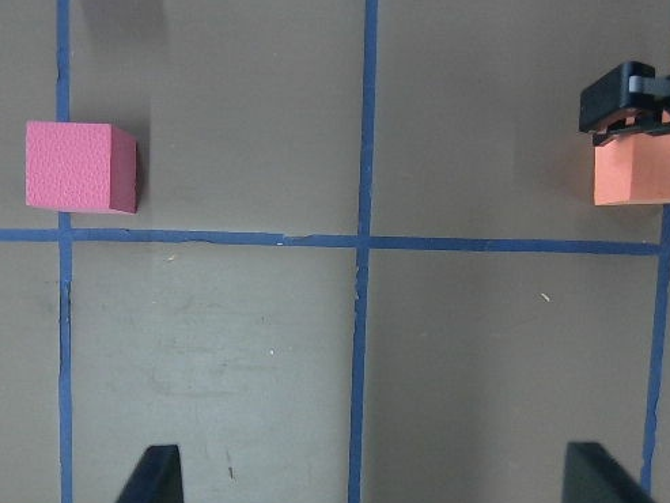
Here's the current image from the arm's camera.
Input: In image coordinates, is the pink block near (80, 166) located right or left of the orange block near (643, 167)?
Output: left
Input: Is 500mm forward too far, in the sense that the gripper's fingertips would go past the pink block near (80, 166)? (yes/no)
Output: yes
